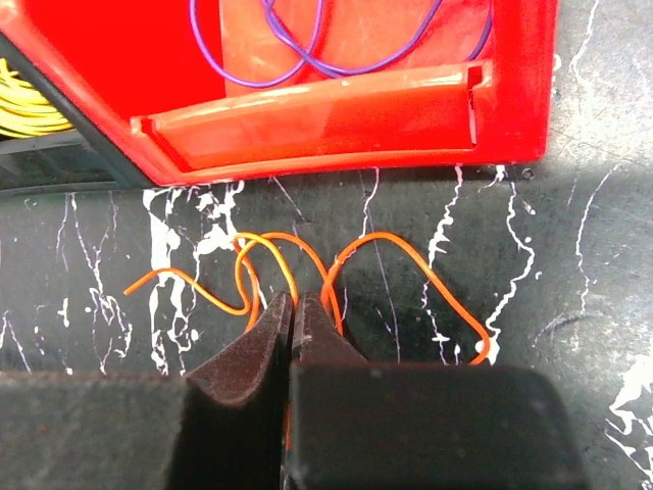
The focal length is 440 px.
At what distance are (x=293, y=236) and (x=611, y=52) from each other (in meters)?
0.11

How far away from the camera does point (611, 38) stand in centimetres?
11.9

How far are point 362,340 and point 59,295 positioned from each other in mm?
174

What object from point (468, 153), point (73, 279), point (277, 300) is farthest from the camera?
point (73, 279)

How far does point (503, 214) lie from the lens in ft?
0.44

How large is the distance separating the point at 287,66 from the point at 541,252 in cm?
10.3

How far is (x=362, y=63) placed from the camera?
0.14 m

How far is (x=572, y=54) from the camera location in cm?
12.3

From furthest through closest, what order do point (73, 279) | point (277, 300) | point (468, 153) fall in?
point (73, 279)
point (277, 300)
point (468, 153)

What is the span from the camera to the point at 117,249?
210 millimetres

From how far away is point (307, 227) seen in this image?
16.5 centimetres

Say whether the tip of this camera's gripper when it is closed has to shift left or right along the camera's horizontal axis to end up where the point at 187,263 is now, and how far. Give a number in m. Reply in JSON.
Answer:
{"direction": "left", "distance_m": 0.050}

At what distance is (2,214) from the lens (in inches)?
9.84

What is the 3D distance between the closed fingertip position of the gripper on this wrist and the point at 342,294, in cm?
2.1

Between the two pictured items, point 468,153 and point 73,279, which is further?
point 73,279

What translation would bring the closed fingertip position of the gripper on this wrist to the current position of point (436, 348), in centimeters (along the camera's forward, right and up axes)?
(0.0, 4.8, -1.6)

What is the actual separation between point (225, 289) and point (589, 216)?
5.24 inches

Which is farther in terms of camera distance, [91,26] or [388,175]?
[388,175]

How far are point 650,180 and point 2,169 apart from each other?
227 mm

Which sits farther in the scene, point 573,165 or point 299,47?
point 299,47

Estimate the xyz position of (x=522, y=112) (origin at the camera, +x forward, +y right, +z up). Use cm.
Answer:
(9.3, 4.1, 2.8)

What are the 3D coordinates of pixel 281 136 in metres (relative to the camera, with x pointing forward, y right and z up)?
(0.121, -0.012, 0.030)

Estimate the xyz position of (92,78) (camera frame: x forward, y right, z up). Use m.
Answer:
(0.118, -0.063, 0.045)

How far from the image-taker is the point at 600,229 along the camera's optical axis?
0.409 feet

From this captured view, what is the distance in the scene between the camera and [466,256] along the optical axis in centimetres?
14.1

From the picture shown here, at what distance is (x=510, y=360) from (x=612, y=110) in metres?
0.08

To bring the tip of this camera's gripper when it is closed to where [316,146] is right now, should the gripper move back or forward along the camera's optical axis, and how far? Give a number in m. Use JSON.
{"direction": "back", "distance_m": 0.028}
